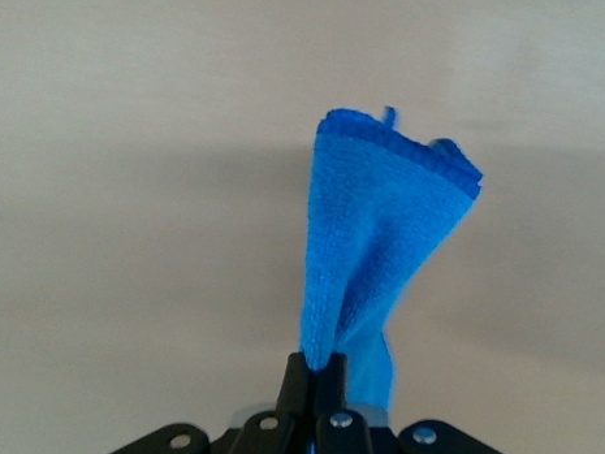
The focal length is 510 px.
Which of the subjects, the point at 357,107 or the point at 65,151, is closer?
the point at 357,107

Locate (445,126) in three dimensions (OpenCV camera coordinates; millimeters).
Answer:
(95, -67, 325)

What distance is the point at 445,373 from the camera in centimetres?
36.4

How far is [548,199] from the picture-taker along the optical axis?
1.033ft

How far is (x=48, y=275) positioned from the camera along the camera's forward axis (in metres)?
0.455

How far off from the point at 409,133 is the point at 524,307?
144 mm

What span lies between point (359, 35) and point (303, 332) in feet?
0.796

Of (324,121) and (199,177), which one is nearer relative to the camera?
(324,121)

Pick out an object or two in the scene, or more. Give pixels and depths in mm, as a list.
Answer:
- towel (374,242): 144 mm

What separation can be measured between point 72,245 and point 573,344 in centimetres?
39.6

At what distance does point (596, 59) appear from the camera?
11.31 inches

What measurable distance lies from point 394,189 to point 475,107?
0.206 m

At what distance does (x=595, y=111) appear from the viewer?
29.4 centimetres

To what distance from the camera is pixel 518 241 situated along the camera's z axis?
327 millimetres

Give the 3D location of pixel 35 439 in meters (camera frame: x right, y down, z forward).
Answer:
(-0.246, 0.196, 0.503)

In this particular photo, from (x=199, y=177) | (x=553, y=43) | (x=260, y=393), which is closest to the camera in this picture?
(x=553, y=43)

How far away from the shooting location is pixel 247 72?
35.9 cm

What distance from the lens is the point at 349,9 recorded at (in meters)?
0.327
